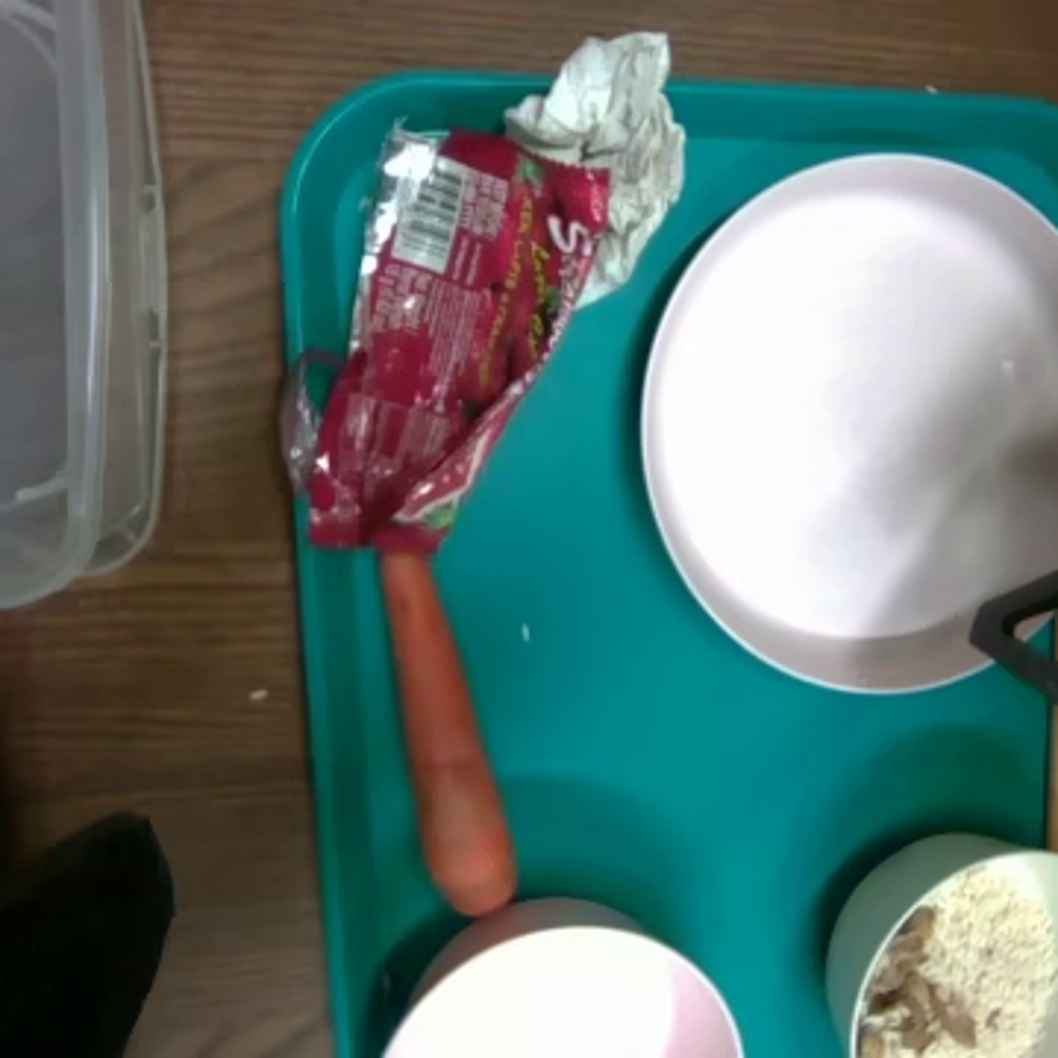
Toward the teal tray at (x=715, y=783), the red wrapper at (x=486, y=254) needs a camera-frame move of 3in to the right, 7in down and 2in forward.
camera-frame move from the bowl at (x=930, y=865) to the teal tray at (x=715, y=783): 3in to the left, 1in up and 0in forward
